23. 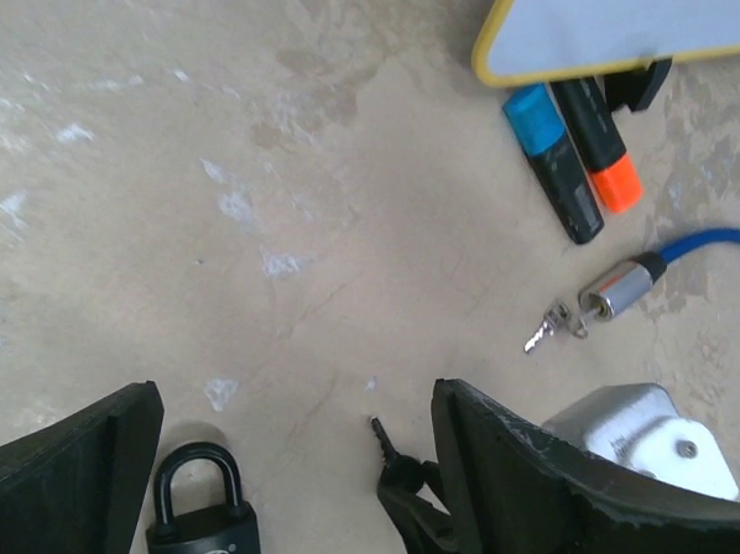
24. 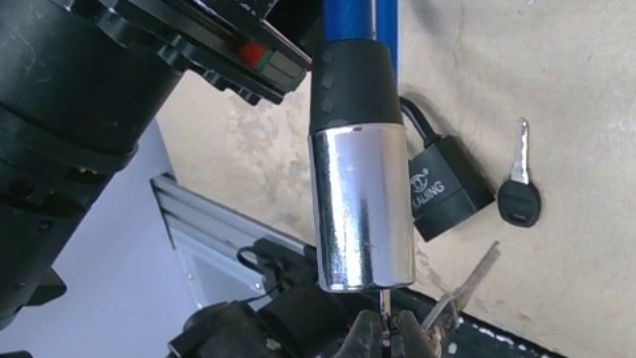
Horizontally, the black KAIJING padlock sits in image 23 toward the left.
